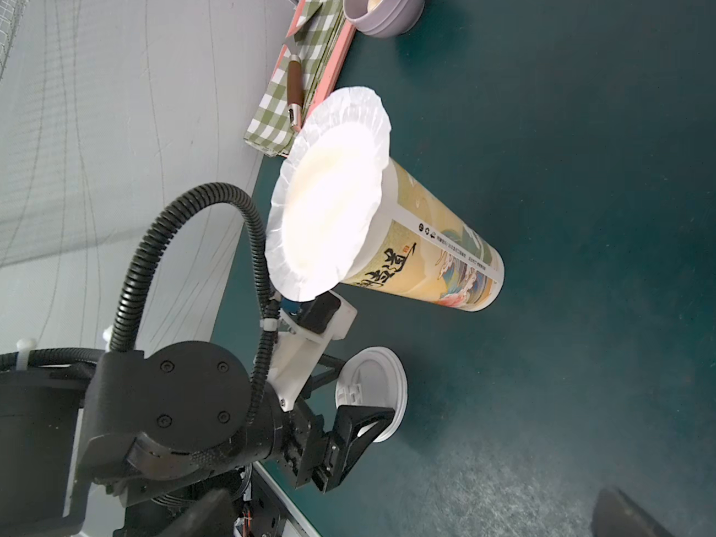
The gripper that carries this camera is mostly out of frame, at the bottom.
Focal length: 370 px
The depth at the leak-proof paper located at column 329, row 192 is 22 centimeters.
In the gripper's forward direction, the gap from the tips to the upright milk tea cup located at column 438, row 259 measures 17 centimeters.
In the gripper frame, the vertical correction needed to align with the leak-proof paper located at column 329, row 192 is 5 centimeters up.
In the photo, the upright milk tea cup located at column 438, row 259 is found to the right of the gripper.
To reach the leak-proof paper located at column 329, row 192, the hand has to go left.
